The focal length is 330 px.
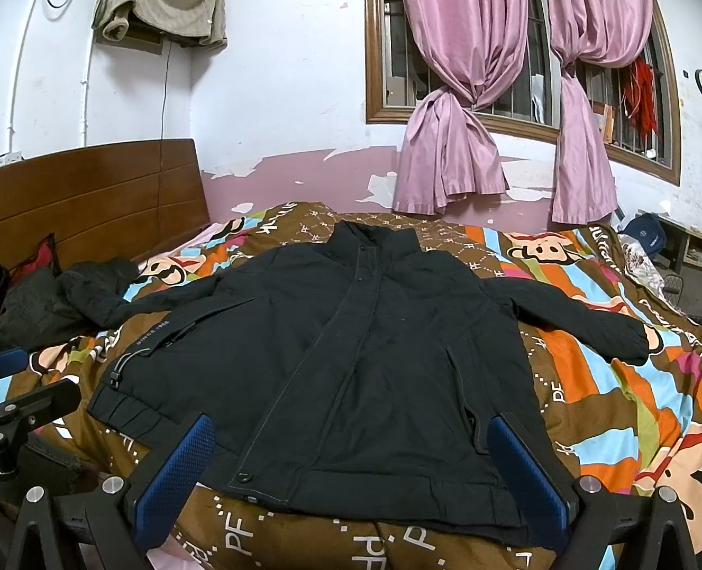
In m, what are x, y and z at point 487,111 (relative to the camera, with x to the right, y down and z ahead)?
(0.576, -0.764, 1.176)

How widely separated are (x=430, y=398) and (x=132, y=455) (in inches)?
12.08

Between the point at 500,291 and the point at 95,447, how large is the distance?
612 mm

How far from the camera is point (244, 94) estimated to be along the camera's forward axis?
4.312 ft

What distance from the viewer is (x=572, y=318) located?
0.485m

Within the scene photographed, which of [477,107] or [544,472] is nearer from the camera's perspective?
[544,472]

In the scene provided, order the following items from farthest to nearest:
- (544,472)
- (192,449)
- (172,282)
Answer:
(172,282)
(192,449)
(544,472)

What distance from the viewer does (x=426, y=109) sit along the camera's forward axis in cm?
117.8

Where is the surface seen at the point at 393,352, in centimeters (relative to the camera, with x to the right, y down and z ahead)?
(5.0, 7.9, 37.5)

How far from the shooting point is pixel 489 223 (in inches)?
51.73

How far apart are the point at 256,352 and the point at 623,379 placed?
1.966 ft

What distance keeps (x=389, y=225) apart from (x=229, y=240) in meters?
0.584

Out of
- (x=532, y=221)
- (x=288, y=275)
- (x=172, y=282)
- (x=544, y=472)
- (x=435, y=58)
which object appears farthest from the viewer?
(x=532, y=221)

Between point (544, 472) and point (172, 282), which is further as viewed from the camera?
point (172, 282)

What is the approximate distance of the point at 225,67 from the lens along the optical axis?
1.269m

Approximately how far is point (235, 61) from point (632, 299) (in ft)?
6.141

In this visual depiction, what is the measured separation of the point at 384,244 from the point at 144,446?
61.3cm

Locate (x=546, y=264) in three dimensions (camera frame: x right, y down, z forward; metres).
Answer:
(0.637, -0.083, 0.931)

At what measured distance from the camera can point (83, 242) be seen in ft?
2.577

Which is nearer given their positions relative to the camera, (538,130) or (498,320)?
(498,320)

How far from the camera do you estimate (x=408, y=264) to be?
0.647 m

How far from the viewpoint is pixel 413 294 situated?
1.859 feet

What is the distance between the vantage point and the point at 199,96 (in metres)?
1.345
